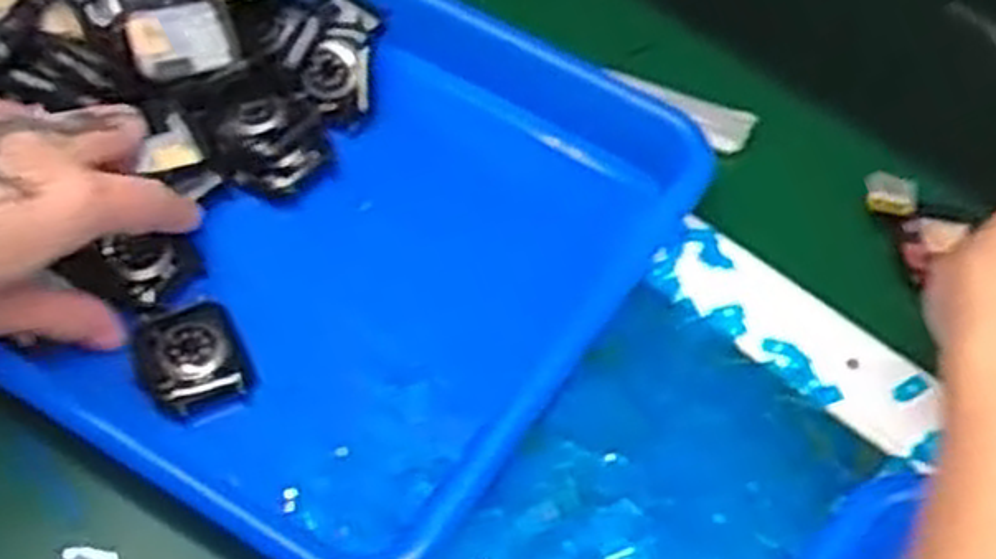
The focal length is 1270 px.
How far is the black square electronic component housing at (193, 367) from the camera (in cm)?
47.7
